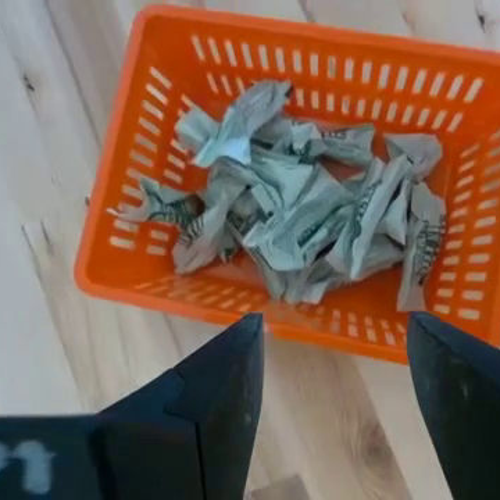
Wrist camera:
What is the distance that the fingertips are from the orange bin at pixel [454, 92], in cm? -> 11.9
